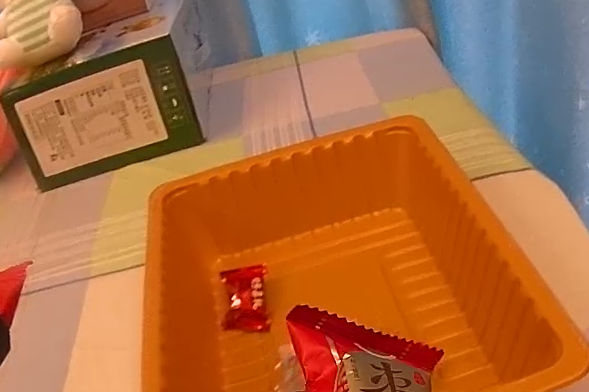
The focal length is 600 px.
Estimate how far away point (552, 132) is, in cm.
91.7
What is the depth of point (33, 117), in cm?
54.3
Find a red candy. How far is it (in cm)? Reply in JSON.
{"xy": [244, 284], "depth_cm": 40.9}
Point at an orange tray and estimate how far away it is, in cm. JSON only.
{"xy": [368, 227], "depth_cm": 46.2}
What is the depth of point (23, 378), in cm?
39.4
